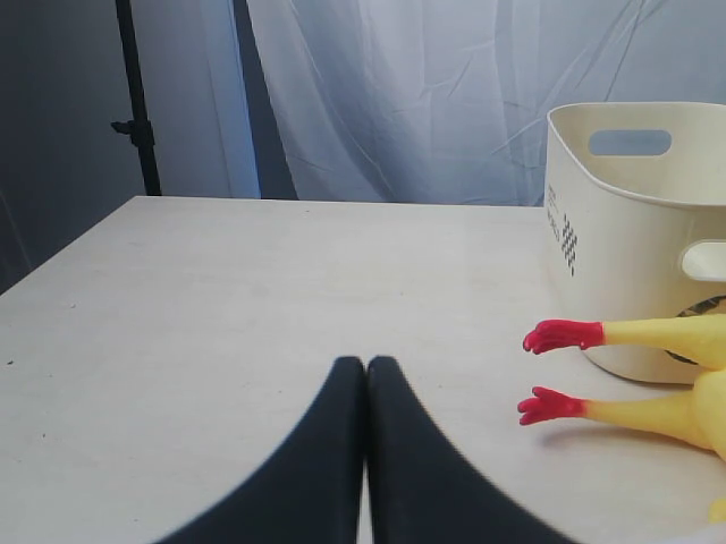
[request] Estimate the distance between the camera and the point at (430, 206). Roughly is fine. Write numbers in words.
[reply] Six hundred eighty-four millimetres.
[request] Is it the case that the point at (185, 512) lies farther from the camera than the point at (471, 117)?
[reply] No.
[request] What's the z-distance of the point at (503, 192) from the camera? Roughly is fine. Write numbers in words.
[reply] Eight hundred thirty-eight millimetres.
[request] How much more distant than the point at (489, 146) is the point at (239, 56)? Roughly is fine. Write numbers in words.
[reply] One hundred fifty-nine millimetres.
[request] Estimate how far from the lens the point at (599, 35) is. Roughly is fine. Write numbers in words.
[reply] Six hundred ninety-six millimetres.
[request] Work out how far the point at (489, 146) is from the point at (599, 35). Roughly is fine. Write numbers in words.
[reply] One hundred ninety-four millimetres.
